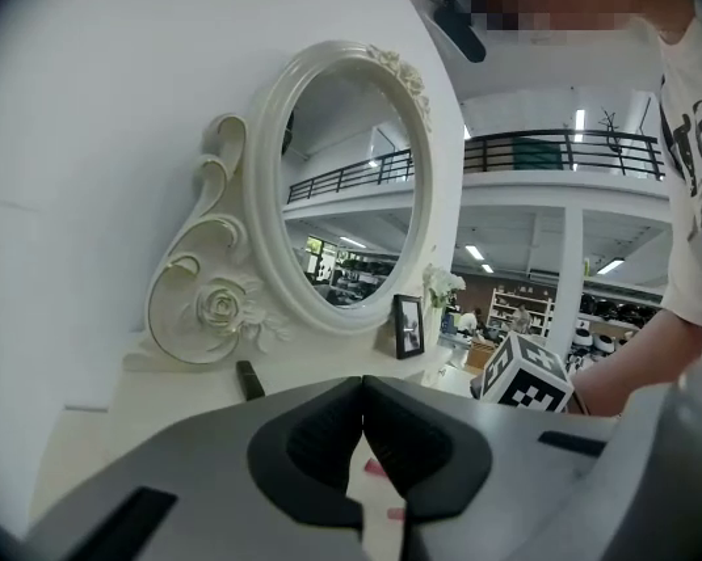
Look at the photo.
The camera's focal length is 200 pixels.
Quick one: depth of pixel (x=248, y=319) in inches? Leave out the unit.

10.2

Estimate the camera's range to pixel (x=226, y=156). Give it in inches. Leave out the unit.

7.7

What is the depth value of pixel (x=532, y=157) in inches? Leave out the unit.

82.0

